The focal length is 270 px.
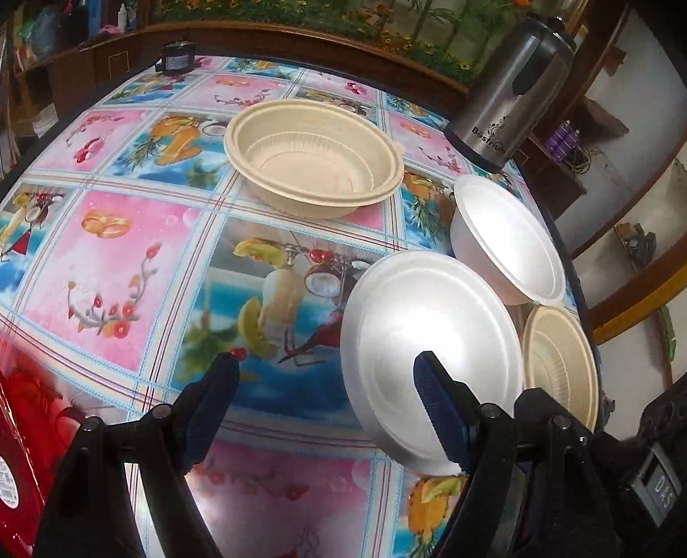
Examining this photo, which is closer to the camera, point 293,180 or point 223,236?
point 223,236

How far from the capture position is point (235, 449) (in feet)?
0.391

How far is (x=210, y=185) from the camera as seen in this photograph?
0.200 m

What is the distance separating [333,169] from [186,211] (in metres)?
0.144

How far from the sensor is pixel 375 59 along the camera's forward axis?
2.781ft

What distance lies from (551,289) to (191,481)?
12.36 inches

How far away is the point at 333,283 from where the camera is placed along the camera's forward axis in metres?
0.190

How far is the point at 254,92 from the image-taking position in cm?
30.7

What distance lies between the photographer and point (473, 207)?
0.257 meters

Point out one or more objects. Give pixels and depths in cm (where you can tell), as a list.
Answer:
- printed tablecloth (116, 257): 14.4 cm
- white plate (424, 328): 17.4 cm
- large tan ribbed bowl (312, 159): 25.4 cm
- red plate (5, 457)
- small tan bowl (562, 364)
- steel flask (513, 92): 27.6 cm

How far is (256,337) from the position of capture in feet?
0.509

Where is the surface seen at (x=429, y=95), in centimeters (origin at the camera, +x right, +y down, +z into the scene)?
(39.3, -80.5, 96.9)

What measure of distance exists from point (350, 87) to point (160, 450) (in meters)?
0.522

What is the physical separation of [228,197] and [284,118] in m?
0.097

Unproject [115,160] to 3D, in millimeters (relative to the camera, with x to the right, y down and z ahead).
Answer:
(-221, -118, 181)

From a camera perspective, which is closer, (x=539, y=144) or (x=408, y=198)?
(x=408, y=198)

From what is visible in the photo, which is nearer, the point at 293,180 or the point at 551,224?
the point at 293,180

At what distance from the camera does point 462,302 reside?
169mm
